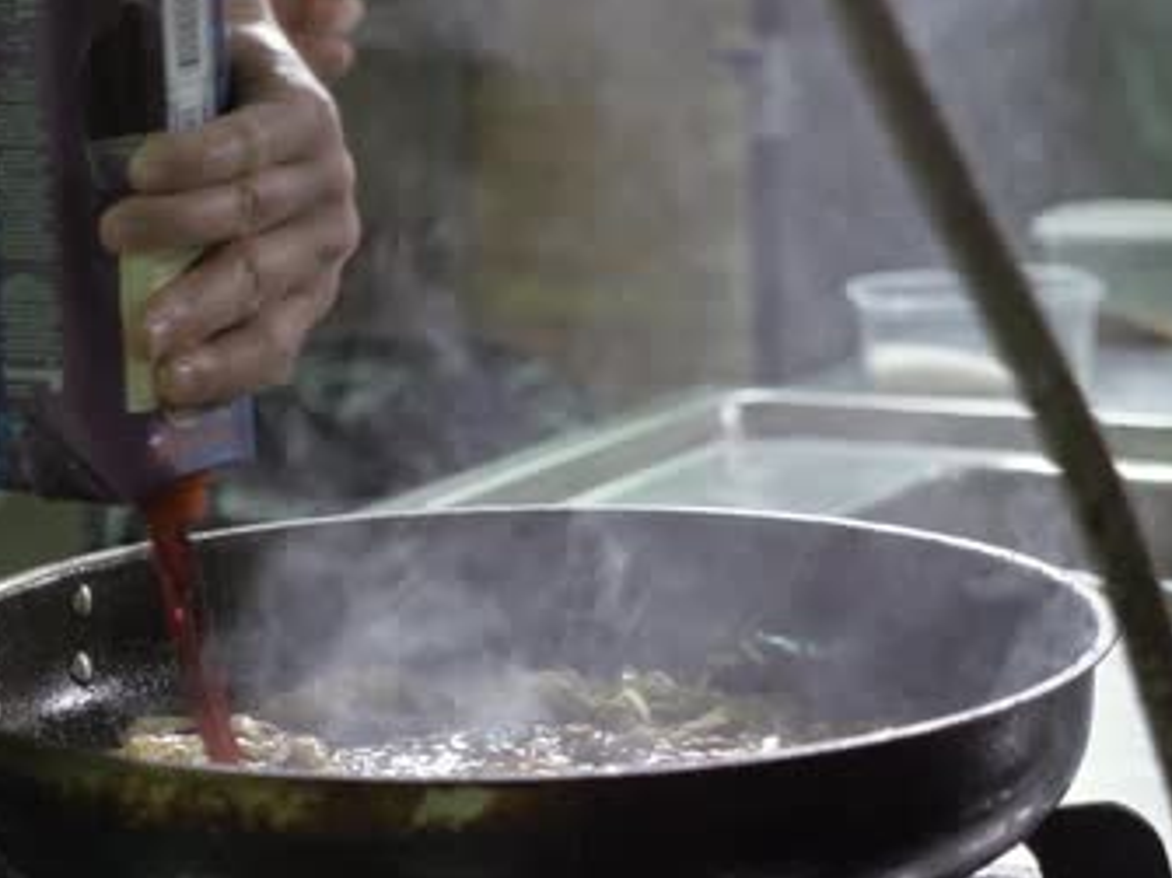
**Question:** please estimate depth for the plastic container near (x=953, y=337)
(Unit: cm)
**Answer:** 257.5 centimeters

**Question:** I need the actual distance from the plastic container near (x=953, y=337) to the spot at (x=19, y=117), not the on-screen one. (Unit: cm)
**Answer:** 112.0 centimeters

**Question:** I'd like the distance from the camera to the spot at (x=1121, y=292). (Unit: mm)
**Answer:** 2853 millimeters

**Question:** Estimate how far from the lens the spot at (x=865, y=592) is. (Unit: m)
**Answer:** 1.649 meters

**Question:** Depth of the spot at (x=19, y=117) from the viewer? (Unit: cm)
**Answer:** 155.6 centimeters

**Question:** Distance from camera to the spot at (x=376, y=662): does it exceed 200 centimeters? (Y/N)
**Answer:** N

